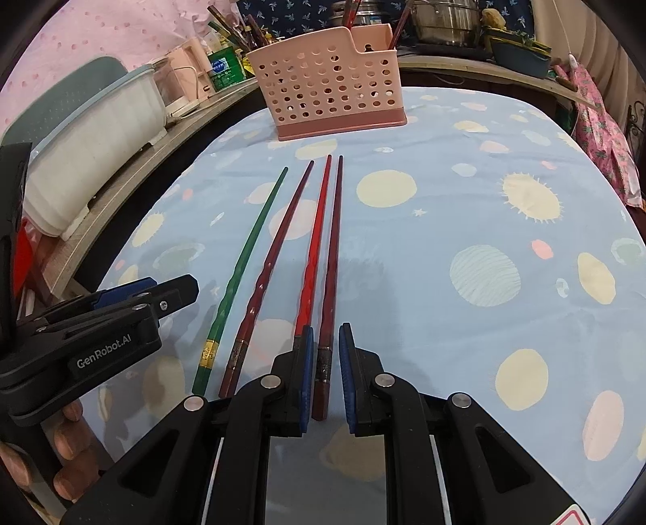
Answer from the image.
> I want to know how far the point at x=500, y=345 is from the camera. Give it in inches.
By my estimate, the point at x=500, y=345 is 4.2 in from the camera.
> I want to know how far the point at x=355, y=235 is from the camera. Give it in inches.
By my estimate, the point at x=355, y=235 is 7.1 in from the camera.
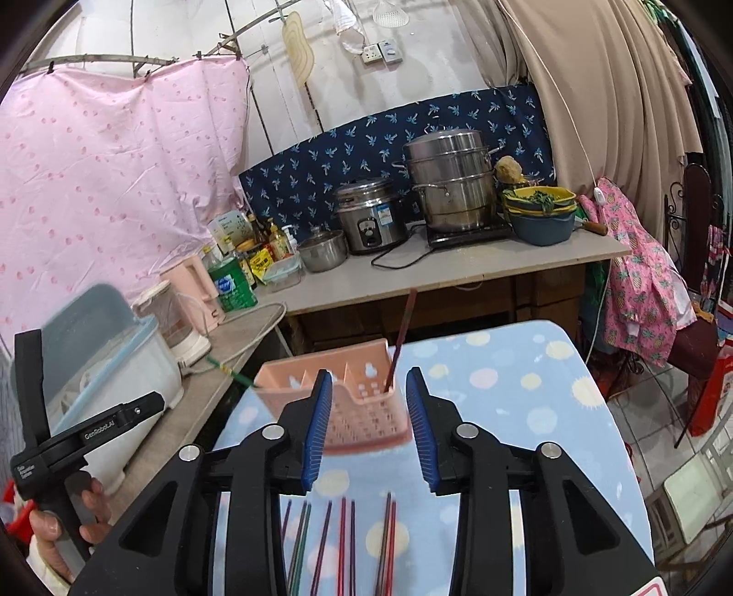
> I want to know how far the point at x=331, y=75 is from the camera. Give it in inches.
By my estimate, the point at x=331, y=75 is 39.0 in from the camera.
> I want to know how far the point at x=320, y=108 is from the camera. Give it in inches.
By my estimate, the point at x=320, y=108 is 42.8 in from the camera.
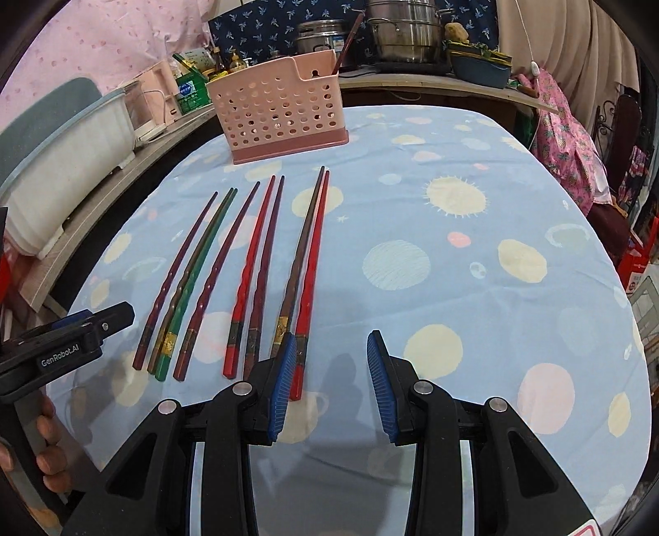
> I want to know how far the point at x=490, y=196 is from the camera. Give it in inches.
By my estimate, the point at x=490, y=196 is 8.3 in from the camera.
> I want to know how far the point at x=351, y=458 is from the camera. Give it in inches.
By my estimate, the point at x=351, y=458 is 4.2 in from the camera.
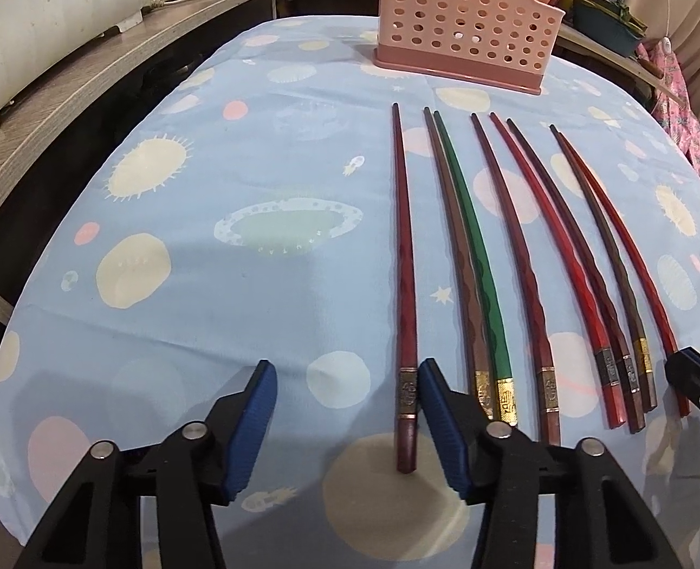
> I want to know how far the point at x=107, y=301 is from the camera. Give it in inches.
By my estimate, the point at x=107, y=301 is 5.4 in from the camera.
> I want to know how far the point at x=166, y=116 is from the camera. Give it in inches.
By my estimate, the point at x=166, y=116 is 8.8 in from the camera.
